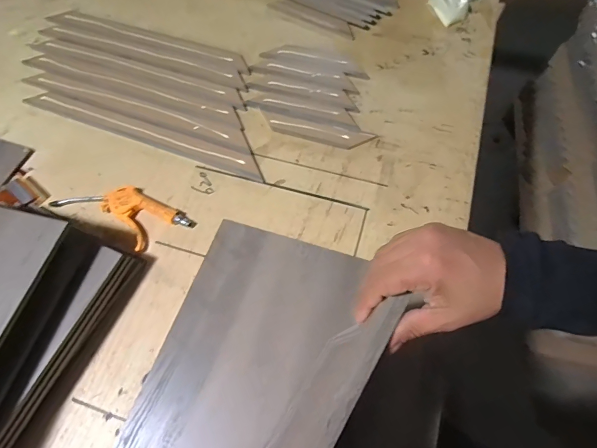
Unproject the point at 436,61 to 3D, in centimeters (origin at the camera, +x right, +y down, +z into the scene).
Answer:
(27.8, -32.8, 71.7)

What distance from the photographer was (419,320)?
0.267 m

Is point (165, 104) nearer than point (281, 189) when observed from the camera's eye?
No

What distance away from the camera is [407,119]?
2.142ft

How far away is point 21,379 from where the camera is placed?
1.423ft

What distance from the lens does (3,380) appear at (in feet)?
1.371

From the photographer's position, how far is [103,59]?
0.743m

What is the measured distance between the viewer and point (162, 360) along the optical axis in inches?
19.04

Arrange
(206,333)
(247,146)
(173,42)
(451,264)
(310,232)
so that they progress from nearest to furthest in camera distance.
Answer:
(451,264), (206,333), (310,232), (247,146), (173,42)

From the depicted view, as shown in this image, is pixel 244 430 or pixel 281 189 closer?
pixel 244 430

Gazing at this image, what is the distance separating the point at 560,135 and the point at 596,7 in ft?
1.230

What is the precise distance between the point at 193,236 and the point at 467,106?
1.803 ft

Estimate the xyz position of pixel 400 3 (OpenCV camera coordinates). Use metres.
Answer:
(0.226, -0.487, 0.784)

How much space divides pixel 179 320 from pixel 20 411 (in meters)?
0.205

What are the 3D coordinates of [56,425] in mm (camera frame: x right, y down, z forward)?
(-311, 259, 457)

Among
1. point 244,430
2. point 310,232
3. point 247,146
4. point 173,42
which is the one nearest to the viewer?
point 244,430

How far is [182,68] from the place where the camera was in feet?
2.344

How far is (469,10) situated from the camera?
77.3 cm

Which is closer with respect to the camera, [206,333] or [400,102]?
[206,333]

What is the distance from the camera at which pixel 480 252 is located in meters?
0.256

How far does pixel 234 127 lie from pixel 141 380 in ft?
1.428

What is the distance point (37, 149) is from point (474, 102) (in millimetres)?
819

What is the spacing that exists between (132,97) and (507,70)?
1.698 m
